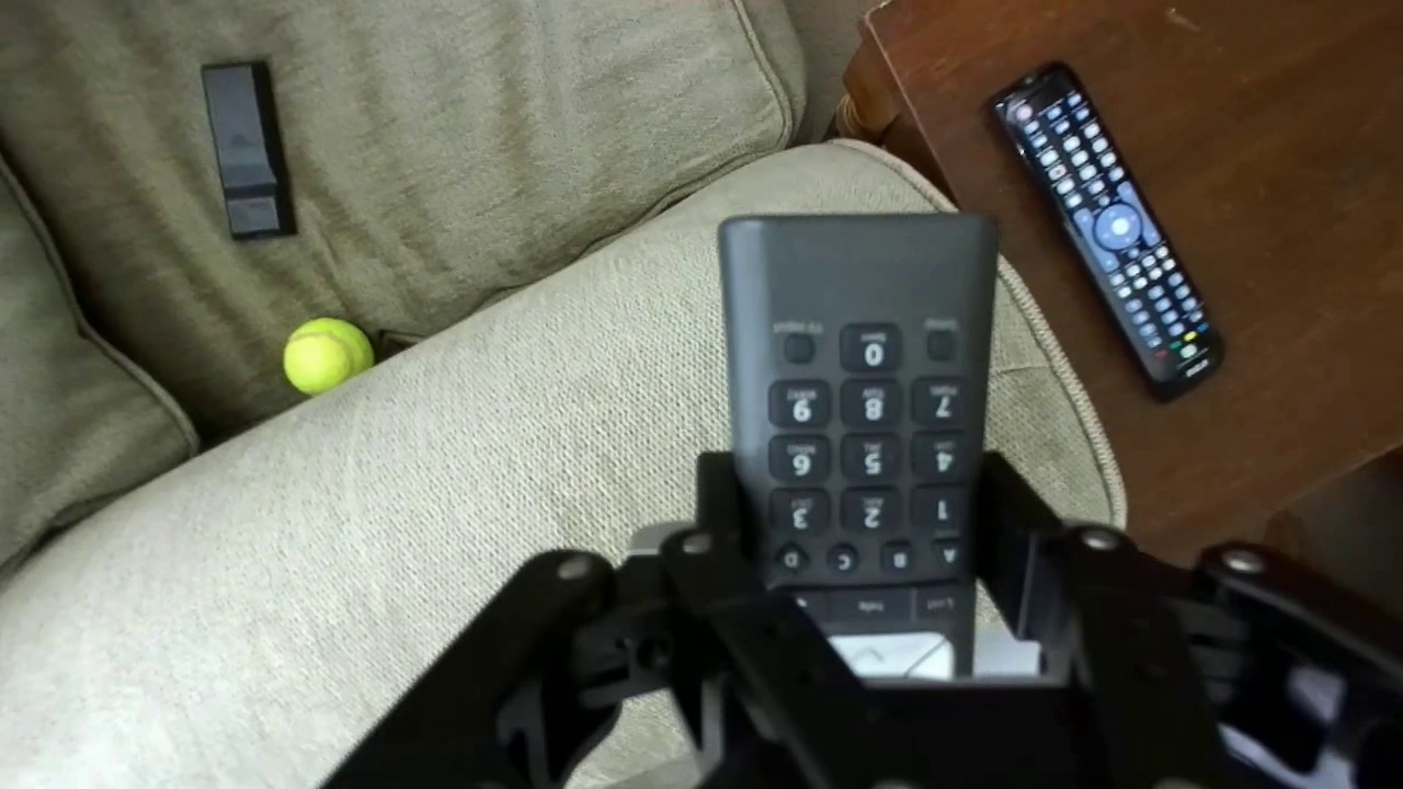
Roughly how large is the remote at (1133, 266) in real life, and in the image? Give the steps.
Actual size ≈ 20.4 cm
Edges: (1026, 77), (1199, 381)
Apparent size = √((1199 − 1026)² + (381 − 77)²) = 350 px
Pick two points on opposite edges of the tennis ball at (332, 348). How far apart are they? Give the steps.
Actual size ≈ 6.4 cm
Edges: (286, 373), (363, 332)
Apparent size = √((363 − 286)² + (373 − 332)²) = 87 px
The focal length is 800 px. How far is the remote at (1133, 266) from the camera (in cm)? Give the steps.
Distance = focal length × actual size / apparent size = 800 × 20.4 / 350 = 46.6 cm
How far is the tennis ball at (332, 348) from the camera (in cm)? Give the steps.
Distance = focal length × actual size / apparent size = 800 × 6.4 / 87 = 58.9 cm
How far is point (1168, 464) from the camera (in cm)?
49.4
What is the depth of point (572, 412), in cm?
38.9
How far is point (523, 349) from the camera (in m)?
0.42
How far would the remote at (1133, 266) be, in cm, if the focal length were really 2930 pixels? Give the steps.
Distance = focal length × actual size / apparent size = 2930 × 20.4 / 350 = 170.8 cm
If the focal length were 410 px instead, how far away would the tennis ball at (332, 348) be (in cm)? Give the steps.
Distance = focal length × actual size / apparent size = 410 × 6.4 / 87 = 30.2 cm
